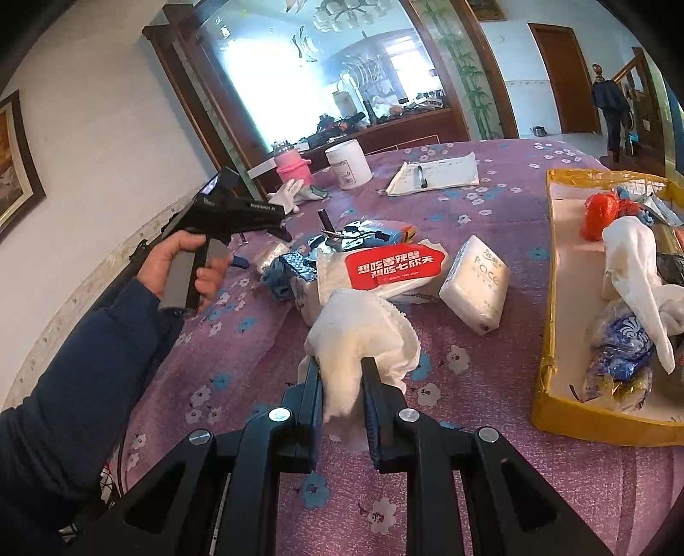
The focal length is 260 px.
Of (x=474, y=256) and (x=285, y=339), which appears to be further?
(x=285, y=339)

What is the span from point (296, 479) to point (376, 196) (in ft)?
1.515

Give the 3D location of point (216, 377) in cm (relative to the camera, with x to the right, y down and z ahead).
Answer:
(-12.8, 8.7, 24.9)

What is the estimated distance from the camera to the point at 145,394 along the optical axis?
27.8 centimetres

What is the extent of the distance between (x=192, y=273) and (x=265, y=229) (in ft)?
0.417

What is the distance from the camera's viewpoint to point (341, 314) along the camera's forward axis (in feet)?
0.411

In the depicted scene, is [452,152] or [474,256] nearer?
[474,256]

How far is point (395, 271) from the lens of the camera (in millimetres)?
193

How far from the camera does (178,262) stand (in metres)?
0.234

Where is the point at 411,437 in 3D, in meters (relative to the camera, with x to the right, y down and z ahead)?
(0.022, 0.042, 0.067)

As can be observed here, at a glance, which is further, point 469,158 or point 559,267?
point 469,158

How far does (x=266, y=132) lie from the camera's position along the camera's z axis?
4.949 ft

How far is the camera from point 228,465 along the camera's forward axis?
60 millimetres

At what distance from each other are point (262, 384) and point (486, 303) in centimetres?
19.2

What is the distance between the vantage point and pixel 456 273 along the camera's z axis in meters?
0.166

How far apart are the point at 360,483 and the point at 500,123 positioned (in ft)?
4.838

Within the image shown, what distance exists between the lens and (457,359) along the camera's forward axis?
16.1cm
